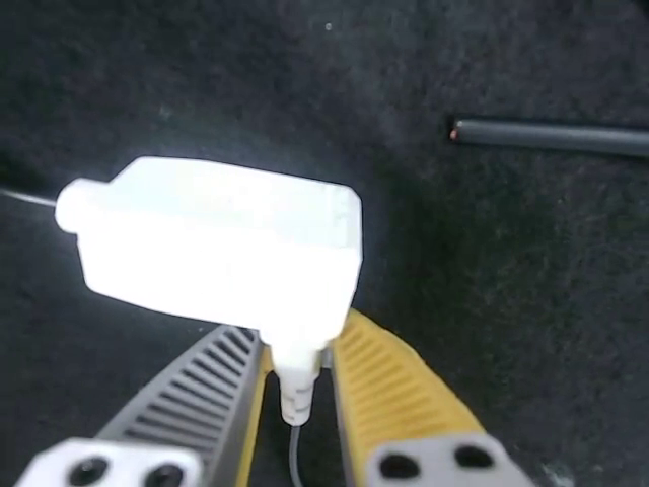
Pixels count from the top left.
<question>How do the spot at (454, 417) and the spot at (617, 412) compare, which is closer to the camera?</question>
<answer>The spot at (454, 417).</answer>
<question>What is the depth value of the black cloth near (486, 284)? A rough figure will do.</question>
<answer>Around 0.10 m.</answer>
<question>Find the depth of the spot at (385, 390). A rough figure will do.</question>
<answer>Around 0.09 m.</answer>
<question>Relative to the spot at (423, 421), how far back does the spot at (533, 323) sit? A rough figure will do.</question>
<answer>Around 0.02 m.</answer>
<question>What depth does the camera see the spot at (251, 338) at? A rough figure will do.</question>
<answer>Around 0.11 m.</answer>
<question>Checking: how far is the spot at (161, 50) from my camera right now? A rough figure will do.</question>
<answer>Around 0.09 m.</answer>
